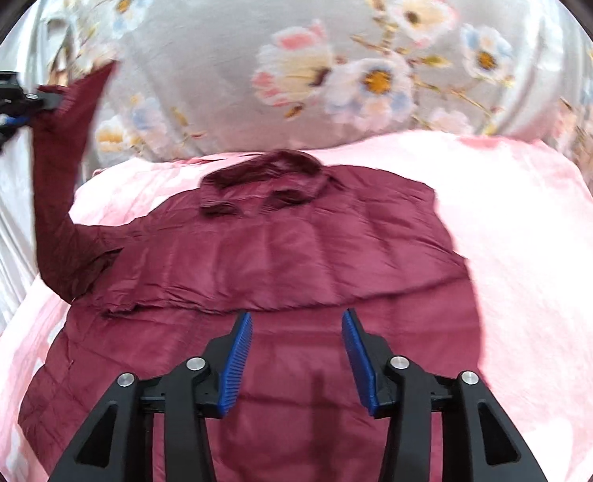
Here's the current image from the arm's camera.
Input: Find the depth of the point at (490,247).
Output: 9.1 inches
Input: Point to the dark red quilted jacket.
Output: (296,243)
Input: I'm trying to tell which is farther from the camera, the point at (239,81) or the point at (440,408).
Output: the point at (239,81)
